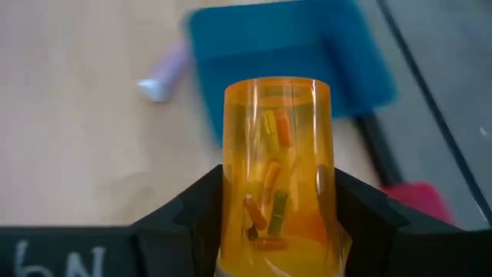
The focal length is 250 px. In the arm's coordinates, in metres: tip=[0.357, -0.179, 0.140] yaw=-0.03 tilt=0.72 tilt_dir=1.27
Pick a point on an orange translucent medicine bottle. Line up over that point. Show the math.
Orange translucent medicine bottle: at (277, 146)
Spot straight below the gripper: (270, 179)
Offset right in the image ~ -0.008 m (measured parallel to the ground, though from here the point appears right of the landing spot)
Offset up in the image ~ 0.005 m
Image right, in the arm's axes = (cos(yaw), sin(yaw)) = (cos(-0.03), sin(-0.03)) = (1.000, -0.030)
Image up, in the arm's axes = (-sin(yaw), cos(yaw)) = (0.030, 1.000)
Move = offset right * image right + offset up * image up = -0.008 * (1.000, -0.030) + 0.005 * (0.030, 1.000) = (-0.008, 0.005) m
Goal = tip + move = (0.357, -0.179) + (-0.008, 0.005) = (0.349, -0.174) m
Length of the move = sqrt((-0.008)**2 + 0.005**2) = 0.009 m
Lined up before the move (within 0.02 m)? 0.009 < 0.02, so yes
